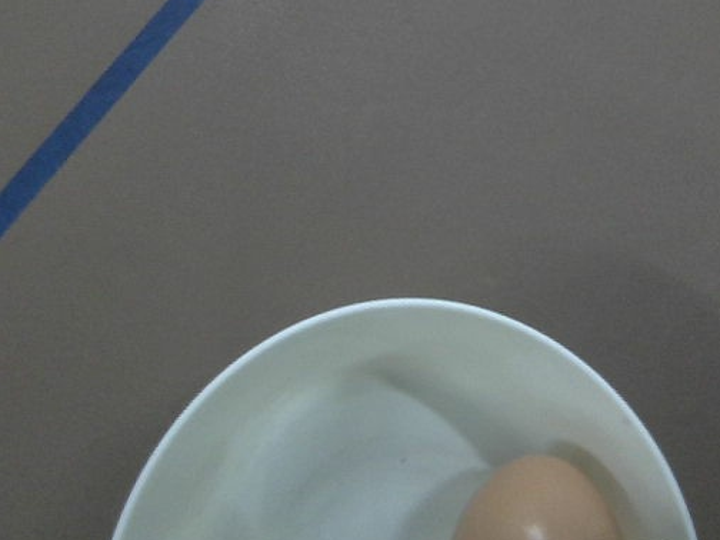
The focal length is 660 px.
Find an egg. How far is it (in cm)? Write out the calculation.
Location: (539, 502)
Endpoints: (469, 502), (605, 502)
Size in pixels = 605 - 469 = 136 px
True size ≈ 3.3 cm
Depth = focal length * true size / size in pixels = 660 * 3.3 / 136 = 16.0 cm
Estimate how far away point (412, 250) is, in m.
0.200
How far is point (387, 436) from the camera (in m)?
0.179
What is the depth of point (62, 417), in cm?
18.4
